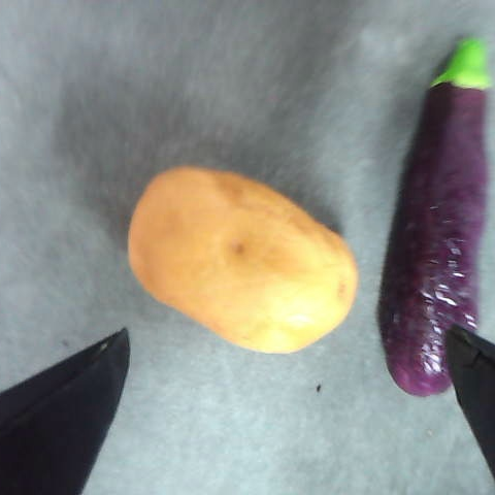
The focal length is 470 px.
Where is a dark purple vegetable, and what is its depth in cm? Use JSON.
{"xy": [429, 291], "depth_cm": 20.4}
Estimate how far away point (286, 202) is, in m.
0.169
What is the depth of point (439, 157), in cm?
20.9
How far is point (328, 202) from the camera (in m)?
0.219
